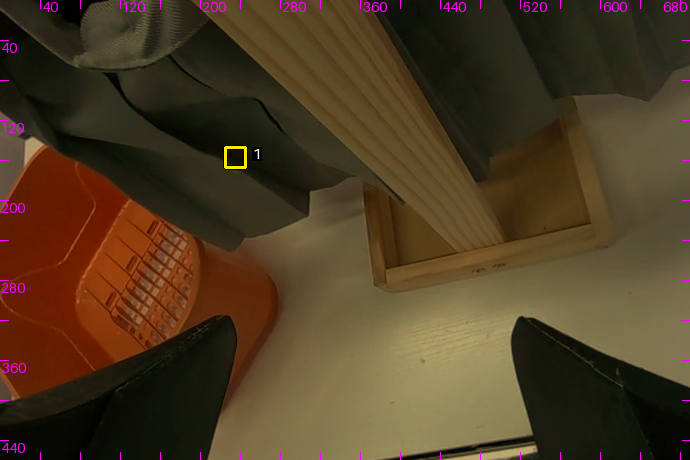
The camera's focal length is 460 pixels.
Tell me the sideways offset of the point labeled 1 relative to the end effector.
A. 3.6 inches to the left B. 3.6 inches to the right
A. 3.6 inches to the left

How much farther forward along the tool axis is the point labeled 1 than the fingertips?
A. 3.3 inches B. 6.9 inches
B. 6.9 inches

